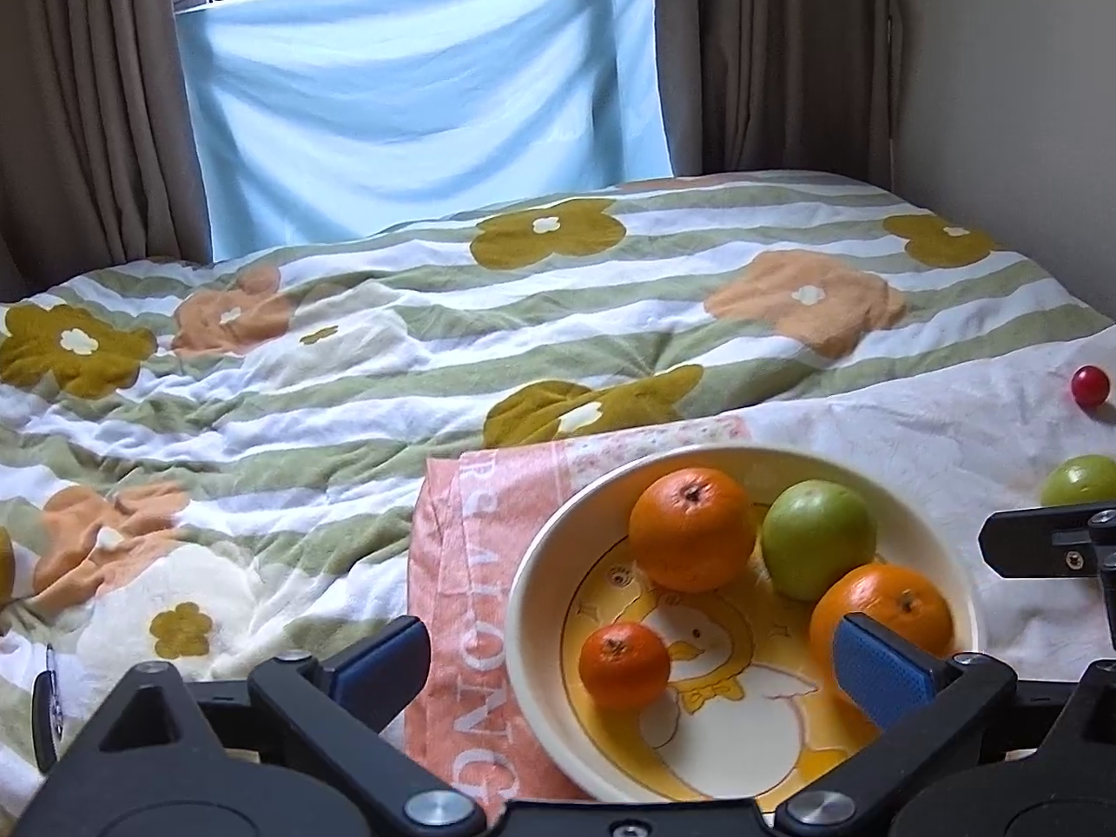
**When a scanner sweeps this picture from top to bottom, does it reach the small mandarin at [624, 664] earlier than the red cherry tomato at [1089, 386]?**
no

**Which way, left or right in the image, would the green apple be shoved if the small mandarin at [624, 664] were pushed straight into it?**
right

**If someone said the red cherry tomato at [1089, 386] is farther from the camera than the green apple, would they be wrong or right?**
right

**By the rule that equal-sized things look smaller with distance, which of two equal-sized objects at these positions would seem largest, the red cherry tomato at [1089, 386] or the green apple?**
the green apple

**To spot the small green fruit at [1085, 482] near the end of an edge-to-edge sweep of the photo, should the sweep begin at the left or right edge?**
left

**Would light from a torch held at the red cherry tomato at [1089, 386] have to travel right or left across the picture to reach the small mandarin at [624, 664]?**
left

